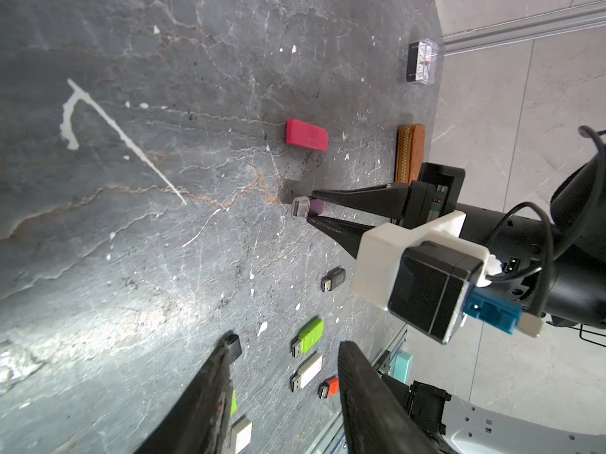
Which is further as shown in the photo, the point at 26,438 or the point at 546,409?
the point at 546,409

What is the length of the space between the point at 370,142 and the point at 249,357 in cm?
28.9

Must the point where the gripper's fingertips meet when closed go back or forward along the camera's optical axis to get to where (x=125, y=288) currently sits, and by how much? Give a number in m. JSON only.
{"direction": "forward", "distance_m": 0.025}

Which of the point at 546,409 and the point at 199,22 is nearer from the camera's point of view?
the point at 199,22

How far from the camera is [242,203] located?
0.582ft

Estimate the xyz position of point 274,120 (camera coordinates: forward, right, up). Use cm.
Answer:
(19.0, -2.2, 7.6)

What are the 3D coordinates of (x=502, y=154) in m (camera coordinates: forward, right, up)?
(0.680, 0.504, 0.174)

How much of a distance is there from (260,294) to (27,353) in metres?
0.14

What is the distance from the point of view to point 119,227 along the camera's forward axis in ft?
0.38

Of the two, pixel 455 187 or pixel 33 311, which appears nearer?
pixel 33 311

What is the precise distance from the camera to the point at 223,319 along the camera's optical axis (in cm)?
18.0

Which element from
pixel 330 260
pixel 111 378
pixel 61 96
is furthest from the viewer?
pixel 330 260

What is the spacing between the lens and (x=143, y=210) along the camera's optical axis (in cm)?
12.3

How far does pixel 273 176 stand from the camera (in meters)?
0.20

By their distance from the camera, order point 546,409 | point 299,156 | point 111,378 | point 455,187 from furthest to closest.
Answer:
point 546,409, point 299,156, point 455,187, point 111,378

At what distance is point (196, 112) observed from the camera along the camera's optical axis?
138mm

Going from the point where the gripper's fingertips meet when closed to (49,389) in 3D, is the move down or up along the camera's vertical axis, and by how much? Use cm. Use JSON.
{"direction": "down", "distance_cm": 1.8}

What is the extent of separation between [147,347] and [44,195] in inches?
3.45

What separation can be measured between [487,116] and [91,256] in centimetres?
86.8

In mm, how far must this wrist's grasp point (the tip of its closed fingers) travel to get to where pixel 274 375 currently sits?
173

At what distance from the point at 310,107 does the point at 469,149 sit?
67.0cm

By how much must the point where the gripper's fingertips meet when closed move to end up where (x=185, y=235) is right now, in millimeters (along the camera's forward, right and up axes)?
(48, -62, 42)

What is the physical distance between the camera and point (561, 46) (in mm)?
609

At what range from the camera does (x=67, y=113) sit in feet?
0.30

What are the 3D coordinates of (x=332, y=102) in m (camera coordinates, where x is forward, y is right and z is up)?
(0.256, 0.029, 0.118)

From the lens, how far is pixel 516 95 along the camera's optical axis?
0.66 m

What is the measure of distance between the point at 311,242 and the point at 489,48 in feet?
2.54
